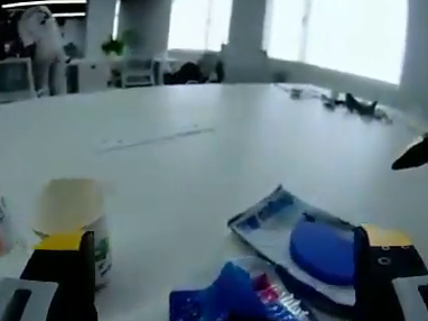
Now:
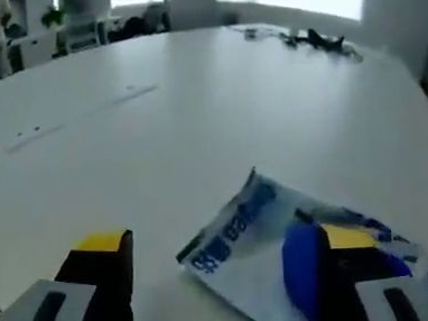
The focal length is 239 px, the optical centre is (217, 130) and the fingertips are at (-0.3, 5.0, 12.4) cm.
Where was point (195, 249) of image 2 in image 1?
[239, 219]
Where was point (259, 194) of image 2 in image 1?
[282, 199]
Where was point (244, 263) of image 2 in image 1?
[268, 233]
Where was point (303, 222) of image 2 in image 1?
[307, 220]
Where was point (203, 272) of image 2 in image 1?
[242, 232]
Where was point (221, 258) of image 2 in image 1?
[254, 227]
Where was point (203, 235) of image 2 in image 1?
[245, 213]
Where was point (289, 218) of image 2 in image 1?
[299, 216]
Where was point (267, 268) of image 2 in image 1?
[280, 239]
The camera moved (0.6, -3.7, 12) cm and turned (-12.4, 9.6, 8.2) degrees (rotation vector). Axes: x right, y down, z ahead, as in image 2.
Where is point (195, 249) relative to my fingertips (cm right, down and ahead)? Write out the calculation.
In image 1: (239, 219)
Lens distortion: significant, but it mostly cancels in the depth
Corrected for the turn = (239, 219) rotated by (12.4, -9.6, -8.2) degrees = (207, 163)
Disparity in y = 163 - 249 = -86 px
Pixels from centre = 163 - 130 = 33 px
Depth = (focal length × move down - pixels from centre × move ahead) / disparity = (239 × (-3.7) - 33 × 12) / (-86) = (-884.3 - 396) / (-86) = -1280.3 / (-86) = 14.9 cm
Right of the camera ≈ -1.5 cm
Down from the camera ≈ 8.2 cm
Offset = (right, down, depth) - fingertips = (-1.5, 8.2, 14.9) - (-0.3, 5.0, 12.4) = (-1.2, 3.2, 2.5) cm
Is that point where the fingertips would close? no
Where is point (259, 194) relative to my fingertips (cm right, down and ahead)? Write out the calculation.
In image 1: (282, 199)
Lens distortion: small
Corrected for the turn = (282, 199) rotated by (12.4, -9.6, -8.2) degrees = (244, 138)
Disparity in y = 138 - 194 = -56 px
Pixels from centre = 138 - 130 = 8 px
Depth = (focal length × move down - pixels from centre × move ahead) / disparity = (239 × (-3.7) - 8 × 12) / (-56) = (-884.3 - 96) / (-56) = -980.3 / (-56) = 17.5 cm
Right of the camera ≈ 3.1 cm
Down from the camera ≈ 4.9 cm
Offset = (right, down, depth) - fingertips = (3.1, 4.9, 17.5) - (-0.3, 5.0, 12.4) = (3.4, -0.1, 5.1) cm
Is that point where the fingertips would close? no
